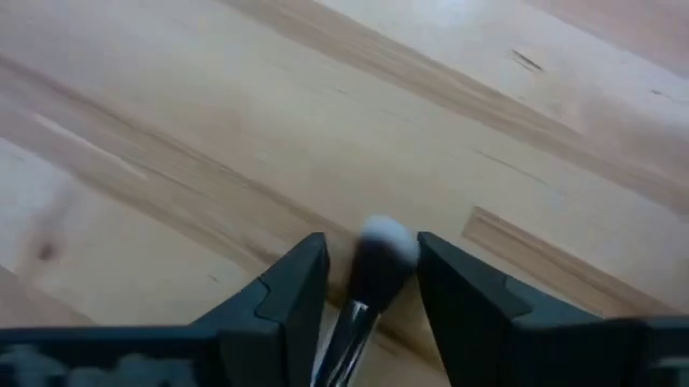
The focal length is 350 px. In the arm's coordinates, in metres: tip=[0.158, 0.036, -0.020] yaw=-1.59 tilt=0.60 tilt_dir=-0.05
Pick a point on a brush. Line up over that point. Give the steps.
Brush: at (379, 256)
Going straight down, the gripper lands at: (376, 249)
Error right in the picture ≈ 0.000 m
Error up in the picture ≈ -0.002 m
Picture right, in the arm's axes = (cos(yaw), sin(yaw)) = (cos(-1.59), sin(-1.59)) = (-0.019, -1.000)
Picture up, in the arm's axes = (-sin(yaw), cos(yaw)) = (1.000, -0.019)
Move = error right * picture right + error up * picture up = 0.000 * (-0.019, -1.000) + (-0.002) * (1.000, -0.019) = (-0.002, 0.000) m
Goal = tip + move = (0.158, 0.036) + (-0.002, 0.000) = (0.156, 0.036) m
Length of the move = sqrt((-0.002)^2 + 0.000^2) = 0.002 m
Lined up before moving (within 0.02 m)? 0.002 < 0.02, so yes
